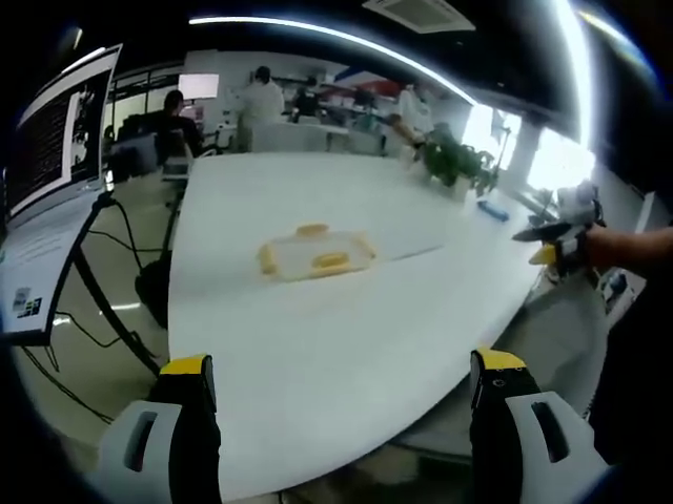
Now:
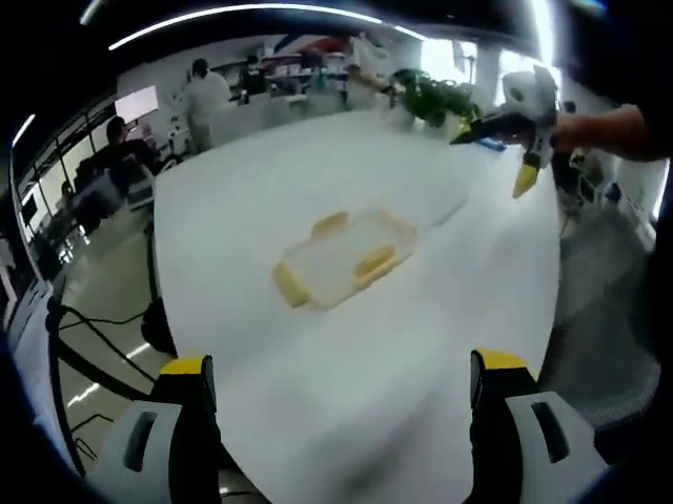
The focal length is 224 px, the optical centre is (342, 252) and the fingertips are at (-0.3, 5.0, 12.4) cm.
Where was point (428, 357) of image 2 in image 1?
[346, 339]
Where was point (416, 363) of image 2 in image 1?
[335, 340]
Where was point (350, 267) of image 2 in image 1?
[310, 258]
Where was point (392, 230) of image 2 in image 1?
[359, 249]
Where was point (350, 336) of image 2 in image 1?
[292, 302]
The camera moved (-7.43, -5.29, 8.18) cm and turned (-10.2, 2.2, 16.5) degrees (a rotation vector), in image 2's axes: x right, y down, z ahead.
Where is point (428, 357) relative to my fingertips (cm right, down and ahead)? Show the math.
Match in image 1: (346, 339)
Lens distortion: too large to triangulate
Depth by eye: about 20.0 cm
Right of the camera: about 8.8 cm
Down from the camera: about 10.9 cm
Offset = (right, down, depth) - fingertips = (8.8, 10.9, 20.0) - (-0.3, 5.0, 12.4) = (9.1, 5.9, 7.6) cm
Would closing now pinch that exact spot? no
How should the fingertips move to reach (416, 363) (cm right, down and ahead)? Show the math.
Match in image 1: (335, 340)
Lens distortion: too large to triangulate
Depth by eye: about 19.6 cm
Right of the camera: about 7.4 cm
Down from the camera: about 11.2 cm
Offset = (right, down, depth) - fingertips = (7.4, 11.2, 19.6) - (-0.3, 5.0, 12.4) = (7.7, 6.2, 7.2) cm
Would closing now pinch that exact spot? no
